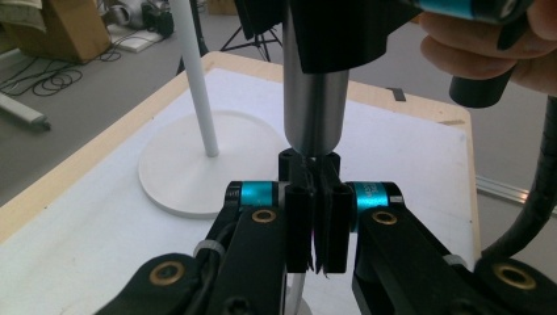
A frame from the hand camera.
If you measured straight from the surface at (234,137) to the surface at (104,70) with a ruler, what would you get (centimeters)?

182

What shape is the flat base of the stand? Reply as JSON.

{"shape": "round"}

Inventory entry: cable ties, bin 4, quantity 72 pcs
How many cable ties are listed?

The entry lists 72 pcs of cable ties.

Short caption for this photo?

Robot gripper above a workbench

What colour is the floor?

The floor is grey.

